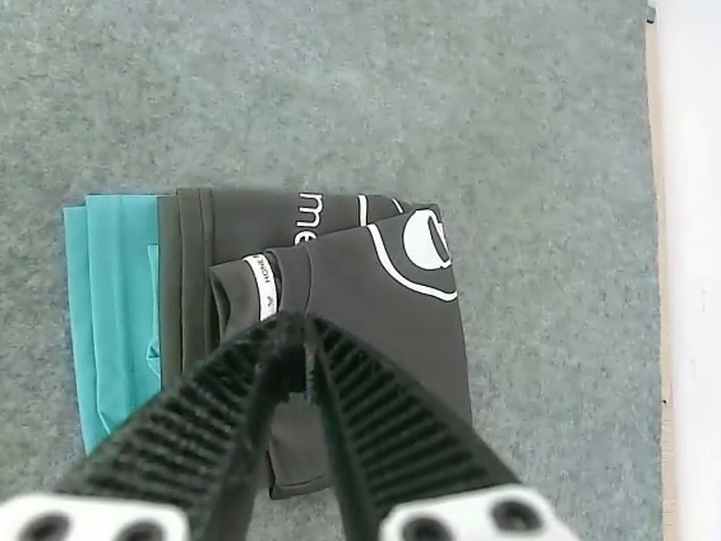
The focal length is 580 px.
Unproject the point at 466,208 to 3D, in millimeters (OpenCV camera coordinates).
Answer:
(71, -41, 388)

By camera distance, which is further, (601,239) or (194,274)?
(601,239)

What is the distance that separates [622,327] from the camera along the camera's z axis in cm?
43.1

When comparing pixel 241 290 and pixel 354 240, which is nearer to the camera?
pixel 241 290

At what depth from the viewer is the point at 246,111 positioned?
334mm

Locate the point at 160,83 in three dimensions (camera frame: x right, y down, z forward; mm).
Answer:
(-112, -105, 316)

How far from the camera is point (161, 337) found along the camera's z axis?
281mm

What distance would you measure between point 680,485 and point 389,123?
34.2 centimetres

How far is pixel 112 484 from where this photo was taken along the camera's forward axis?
82mm

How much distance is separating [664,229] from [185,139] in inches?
14.30

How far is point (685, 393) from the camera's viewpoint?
44.8 cm

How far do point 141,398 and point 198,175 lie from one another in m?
0.123

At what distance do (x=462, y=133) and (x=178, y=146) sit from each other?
189 mm

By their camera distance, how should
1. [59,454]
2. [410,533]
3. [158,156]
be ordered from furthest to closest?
[158,156] > [59,454] > [410,533]

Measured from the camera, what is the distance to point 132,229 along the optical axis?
29.4 centimetres

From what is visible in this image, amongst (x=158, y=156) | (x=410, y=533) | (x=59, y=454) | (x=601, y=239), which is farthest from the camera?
(x=601, y=239)

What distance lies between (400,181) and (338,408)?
0.283 meters

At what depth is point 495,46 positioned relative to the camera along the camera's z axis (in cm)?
41.3

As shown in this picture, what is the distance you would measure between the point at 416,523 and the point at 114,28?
32.0 centimetres

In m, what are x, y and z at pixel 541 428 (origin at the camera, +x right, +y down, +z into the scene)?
(0.120, 0.104, 0.394)

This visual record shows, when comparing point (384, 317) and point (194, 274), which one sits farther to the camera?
point (384, 317)

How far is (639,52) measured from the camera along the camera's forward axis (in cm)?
47.1

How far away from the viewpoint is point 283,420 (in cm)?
28.5
